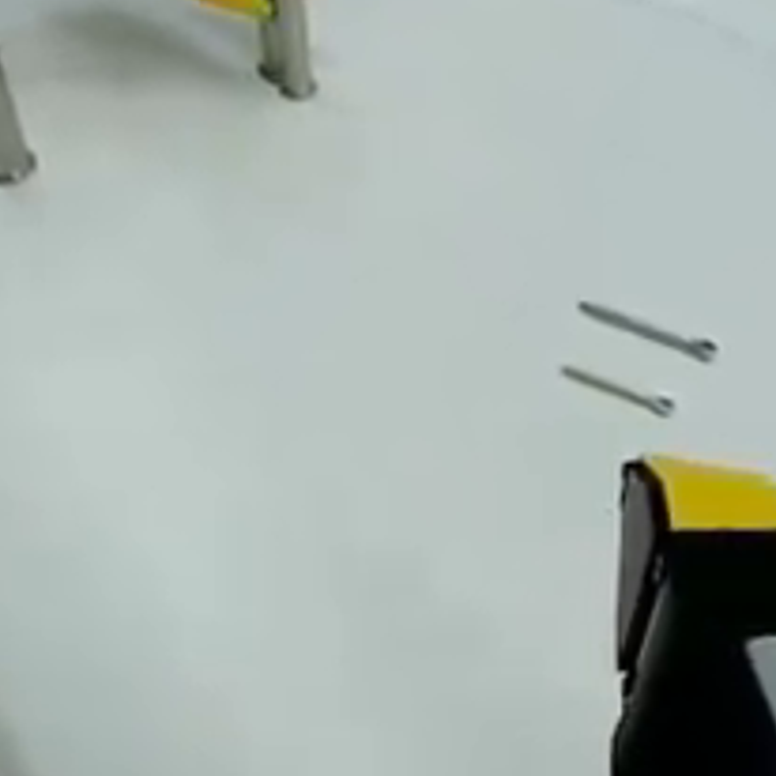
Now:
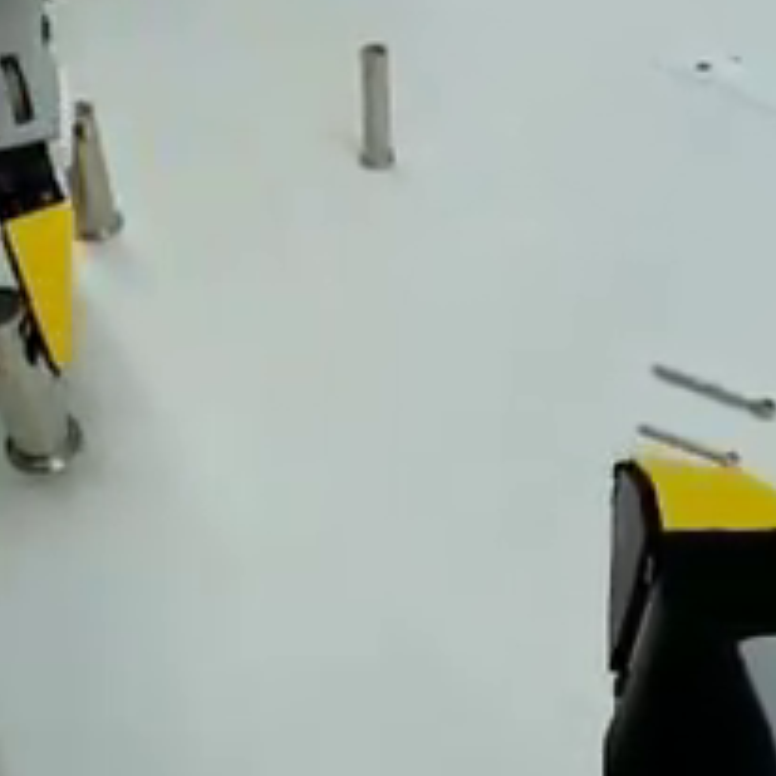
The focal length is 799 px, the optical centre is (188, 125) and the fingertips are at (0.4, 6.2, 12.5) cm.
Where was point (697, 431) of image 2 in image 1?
[629, 375]
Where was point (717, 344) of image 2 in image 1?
[659, 282]
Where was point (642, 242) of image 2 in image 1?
[580, 173]
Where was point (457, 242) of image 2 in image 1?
[384, 175]
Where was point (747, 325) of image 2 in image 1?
[696, 264]
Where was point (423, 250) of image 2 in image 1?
[353, 185]
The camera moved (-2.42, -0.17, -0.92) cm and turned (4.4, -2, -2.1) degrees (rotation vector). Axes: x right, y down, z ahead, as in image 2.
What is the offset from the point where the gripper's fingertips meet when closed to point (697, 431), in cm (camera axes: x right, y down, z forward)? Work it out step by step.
In image 1: (629, 375)
Lens distortion: too large to triangulate
Estimated depth: about 21.7 cm
Right of the camera: about 17.4 cm
Down from the camera: about 10.5 cm
From the fingertips = (right, down, depth) - fingertips = (17.4, 10.5, 21.7) - (0.4, 6.2, 12.5) = (17.0, 4.3, 9.2) cm
Is that point where the fingertips would close? no
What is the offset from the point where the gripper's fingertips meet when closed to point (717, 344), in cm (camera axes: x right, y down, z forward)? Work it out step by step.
In image 1: (659, 282)
Lens distortion: too large to triangulate
Estimated depth: about 24.8 cm
Right of the camera: about 20.2 cm
Down from the camera: about 8.4 cm
From the fingertips = (right, down, depth) - fingertips = (20.2, 8.4, 24.8) - (0.4, 6.2, 12.5) = (19.8, 2.2, 12.3) cm
Is that point where the fingertips would close? no
